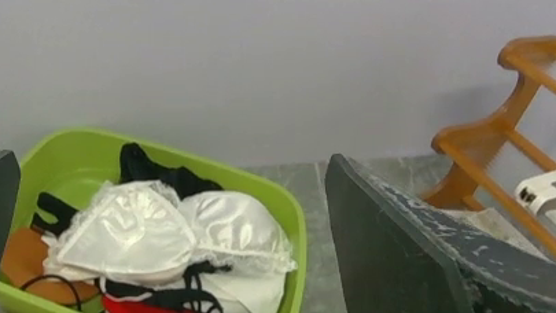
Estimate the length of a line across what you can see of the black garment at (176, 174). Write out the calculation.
Real span ~ 14.3 cm
Edges: (119, 161), (222, 186)
Span in the image = sqrt((222 - 119)**2 + (186 - 161)**2) = 106 px
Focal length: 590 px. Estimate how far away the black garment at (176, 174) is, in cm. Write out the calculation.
Depth = focal length * real span / span in the image = 590 * 14.3 / 106 = 79.6 cm
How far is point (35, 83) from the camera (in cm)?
74.2
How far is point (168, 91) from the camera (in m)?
0.805
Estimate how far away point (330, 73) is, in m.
0.868
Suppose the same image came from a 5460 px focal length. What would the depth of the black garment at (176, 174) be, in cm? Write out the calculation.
Depth = focal length * real span / span in the image = 5460 * 14.3 / 106 = 736.6 cm
